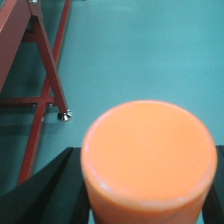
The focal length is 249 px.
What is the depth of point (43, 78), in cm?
166.6
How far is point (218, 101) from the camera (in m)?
1.493
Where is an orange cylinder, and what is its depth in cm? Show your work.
Position in the image: (148, 143)
Edge pixels: (81, 162), (217, 162)
Span in the image = 217 - 81 = 136 px
Real span ≈ 4.8 cm
Distance = focal length * real span / span in the image = 249 * 4.8 / 136 = 8.8 cm
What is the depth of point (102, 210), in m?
0.087
